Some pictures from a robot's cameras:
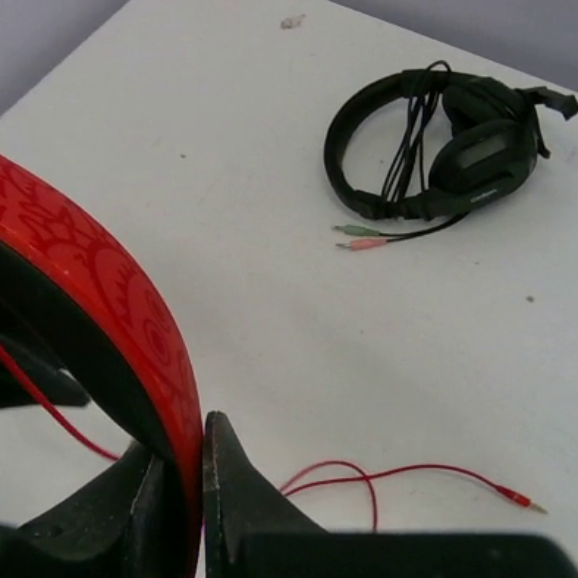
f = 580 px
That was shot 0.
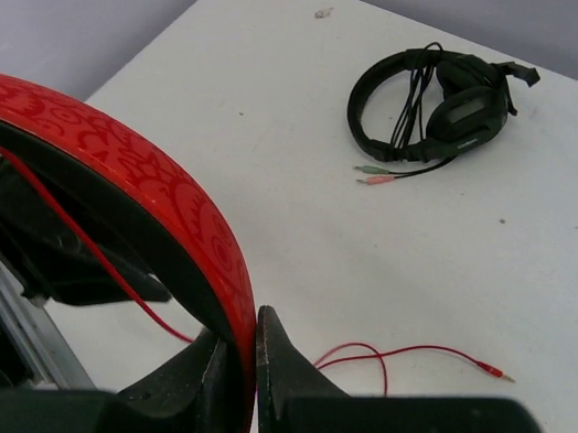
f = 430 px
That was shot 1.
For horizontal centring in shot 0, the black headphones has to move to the left.
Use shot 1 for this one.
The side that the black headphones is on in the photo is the right.
